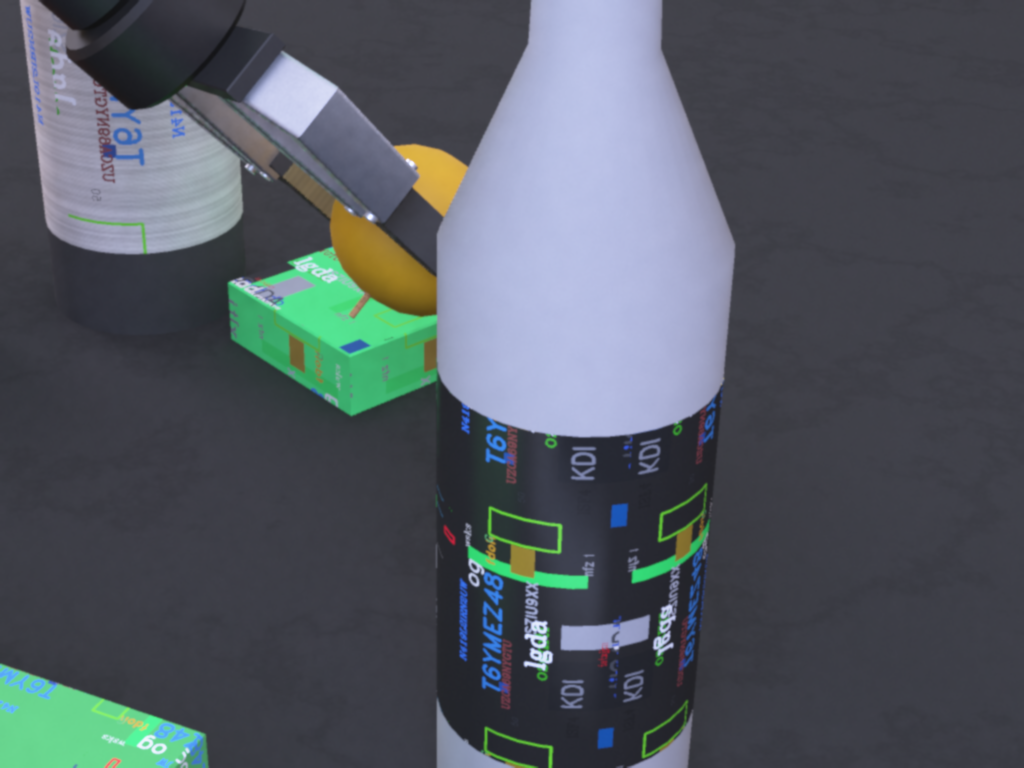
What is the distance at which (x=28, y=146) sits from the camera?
3.232 feet

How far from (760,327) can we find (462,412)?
0.38 meters

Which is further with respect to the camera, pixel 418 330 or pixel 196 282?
pixel 196 282

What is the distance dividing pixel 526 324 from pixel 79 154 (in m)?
0.39

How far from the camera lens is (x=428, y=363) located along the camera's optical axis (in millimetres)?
759

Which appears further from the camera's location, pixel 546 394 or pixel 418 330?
pixel 418 330

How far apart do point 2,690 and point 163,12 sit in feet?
0.70

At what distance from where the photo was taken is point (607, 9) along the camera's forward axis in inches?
16.21

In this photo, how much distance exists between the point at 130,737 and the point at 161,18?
225 millimetres

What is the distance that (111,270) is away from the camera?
30.84 inches

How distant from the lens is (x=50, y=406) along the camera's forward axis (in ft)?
2.44

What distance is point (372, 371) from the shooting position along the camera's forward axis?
2.422 ft

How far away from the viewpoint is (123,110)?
746mm

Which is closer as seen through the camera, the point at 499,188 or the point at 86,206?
the point at 499,188

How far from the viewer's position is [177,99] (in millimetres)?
648

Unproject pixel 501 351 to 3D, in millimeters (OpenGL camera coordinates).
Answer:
(-3, 8, -438)

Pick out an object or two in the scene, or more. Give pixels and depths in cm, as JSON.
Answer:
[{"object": "box", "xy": [328, 341], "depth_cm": 73.6}]

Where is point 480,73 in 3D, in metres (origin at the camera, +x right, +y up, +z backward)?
(-0.019, 0.191, -1.102)
